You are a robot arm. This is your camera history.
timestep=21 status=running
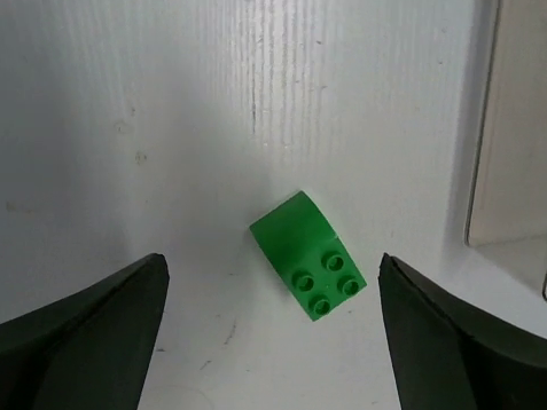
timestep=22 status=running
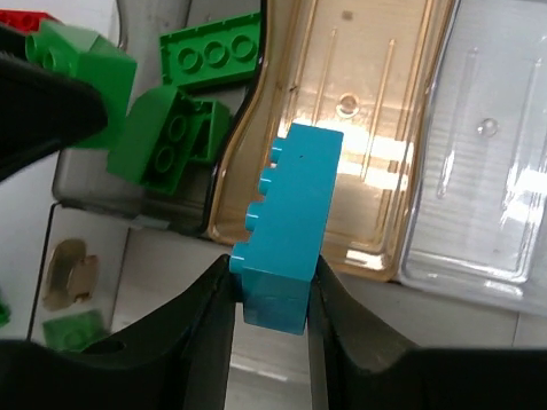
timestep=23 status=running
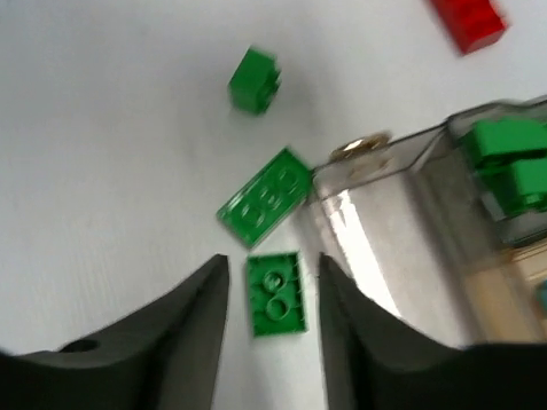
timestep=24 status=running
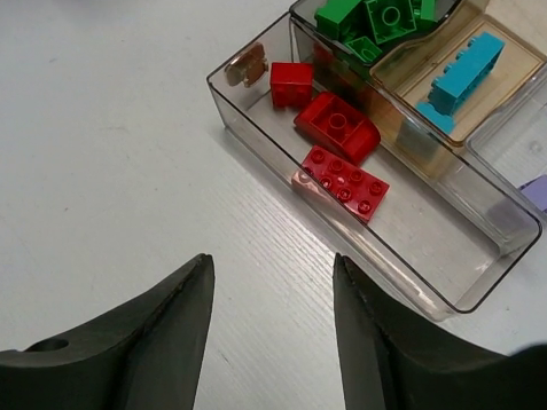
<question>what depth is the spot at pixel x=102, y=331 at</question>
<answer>About 85 millimetres from the camera.</answer>
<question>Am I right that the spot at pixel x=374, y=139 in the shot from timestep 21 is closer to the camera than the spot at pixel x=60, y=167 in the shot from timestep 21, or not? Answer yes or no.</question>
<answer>No.</answer>
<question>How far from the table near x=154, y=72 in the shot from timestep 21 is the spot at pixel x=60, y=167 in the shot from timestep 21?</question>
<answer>Roughly 56 millimetres in a straight line.</answer>
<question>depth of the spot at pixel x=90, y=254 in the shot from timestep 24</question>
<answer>About 342 millimetres.</answer>
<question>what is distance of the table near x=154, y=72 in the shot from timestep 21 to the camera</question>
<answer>The depth is 185 millimetres.</answer>
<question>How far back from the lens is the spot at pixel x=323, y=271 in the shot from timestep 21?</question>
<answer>203 millimetres or so.</answer>
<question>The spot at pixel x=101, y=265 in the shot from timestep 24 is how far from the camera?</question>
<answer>339 millimetres, roughly.</answer>
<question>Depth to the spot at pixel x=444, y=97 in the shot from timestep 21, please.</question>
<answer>It's roughly 220 millimetres from the lens.</answer>
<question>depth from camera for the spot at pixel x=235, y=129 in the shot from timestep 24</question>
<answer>352 millimetres or so.</answer>
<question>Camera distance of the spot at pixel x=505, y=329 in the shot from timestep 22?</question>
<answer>The spot at pixel x=505, y=329 in the shot from timestep 22 sits about 223 millimetres away.</answer>
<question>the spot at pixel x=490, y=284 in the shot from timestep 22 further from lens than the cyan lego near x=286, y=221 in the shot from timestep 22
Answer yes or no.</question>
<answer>Yes.</answer>
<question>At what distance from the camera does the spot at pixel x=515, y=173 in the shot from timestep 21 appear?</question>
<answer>It's roughly 245 millimetres from the lens.</answer>
